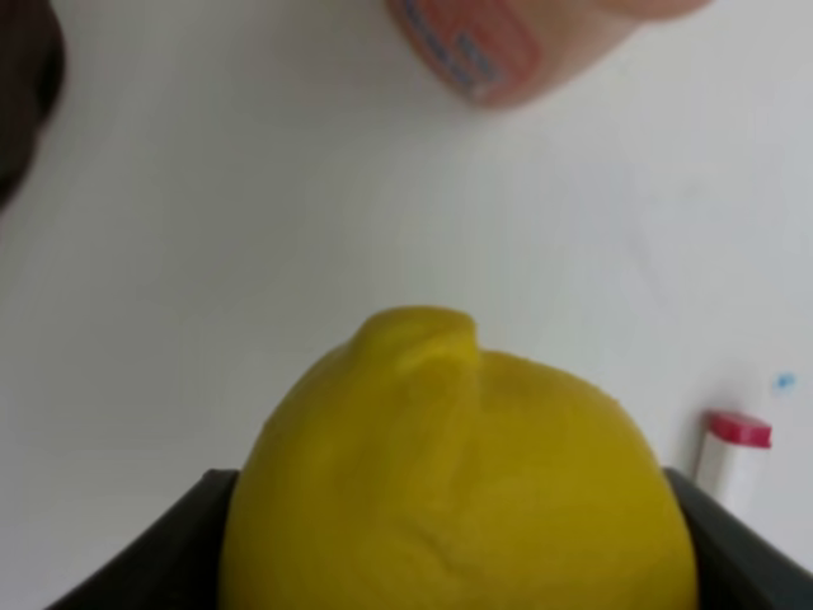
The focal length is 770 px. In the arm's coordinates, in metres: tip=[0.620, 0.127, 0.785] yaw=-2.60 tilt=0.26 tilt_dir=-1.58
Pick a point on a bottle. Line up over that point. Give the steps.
Bottle: at (503, 51)
Where the gripper would land: (391, 392)
Error right in the picture: about 0.016 m
Error up in the picture: about 0.071 m
Picture right, in the arm's axes = (cos(yaw), sin(yaw)) = (cos(-2.60), sin(-2.60)) = (-0.857, -0.516)
Picture up, in the arm's axes = (-sin(yaw), cos(yaw)) = (0.516, -0.857)
Move = error right * picture right + error up * picture up = 0.016 * (-0.857, -0.516) + 0.071 * (0.516, -0.857) = (0.023, -0.069) m
New position = tip + move = (0.620, 0.127) + (0.023, -0.069) = (0.643, 0.058) m
Distance to move = sqrt(0.023^2 + (-0.069)^2) = 0.073 m
Lined up before moving (within 0.02 m)? 0.073 >= 0.02, so no
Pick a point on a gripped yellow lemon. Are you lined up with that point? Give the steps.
Gripped yellow lemon: at (430, 473)
Where the gripper would land: (391, 392)
Error right in the picture: about -0.007 m (as if seen from straight overhead; perspective puts the point's pixel right of the landing spot)
Error up in the picture: about 0.022 m (as if seen from straight overhead; perspective puts the point's pixel below the landing spot)
Picture right, in the arm's axes = (cos(yaw), sin(yaw)) = (cos(-2.60), sin(-2.60)) = (-0.857, -0.516)
Picture up, in the arm's axes = (-sin(yaw), cos(yaw)) = (0.516, -0.857)
Move = error right * picture right + error up * picture up = -0.007 * (-0.857, -0.516) + 0.022 * (0.516, -0.857) = (0.017, -0.015) m
New position = tip + move = (0.620, 0.127) + (0.017, -0.015) = (0.637, 0.112) m
Distance to move = sqrt(0.017^2 + (-0.015)^2) = 0.023 m
Lined up (within 0.02 m)? 0.023 >= 0.02, so no
